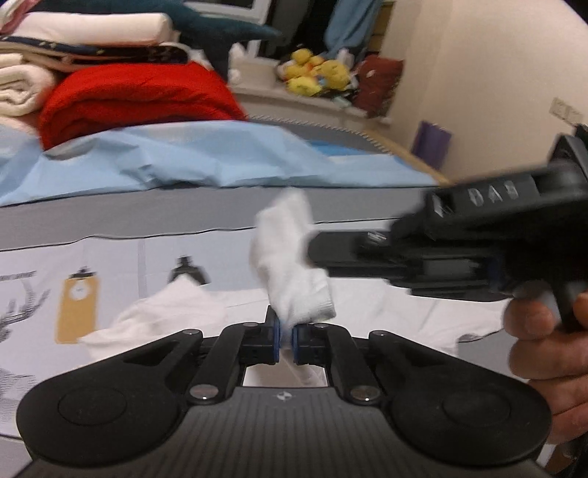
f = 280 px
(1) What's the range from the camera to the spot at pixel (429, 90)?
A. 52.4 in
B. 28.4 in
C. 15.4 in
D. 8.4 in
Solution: A
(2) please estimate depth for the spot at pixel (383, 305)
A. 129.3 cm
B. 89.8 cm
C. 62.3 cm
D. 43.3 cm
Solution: D
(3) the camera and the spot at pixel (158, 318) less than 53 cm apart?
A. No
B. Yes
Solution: B
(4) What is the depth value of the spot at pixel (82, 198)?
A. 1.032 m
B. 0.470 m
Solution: B
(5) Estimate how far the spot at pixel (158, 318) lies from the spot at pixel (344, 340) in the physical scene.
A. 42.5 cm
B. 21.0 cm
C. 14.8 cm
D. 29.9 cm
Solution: D
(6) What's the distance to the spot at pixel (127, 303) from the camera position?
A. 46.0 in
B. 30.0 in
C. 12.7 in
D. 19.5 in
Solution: C
